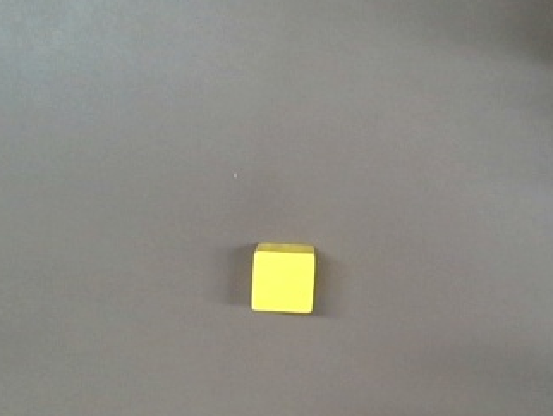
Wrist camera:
1. How wide is the yellow block, so I know how far to open the claw, in inches? Number only.
1.9
2. Looking at this photo, what's the depth of the yellow block, in inches? Number only.
21.1
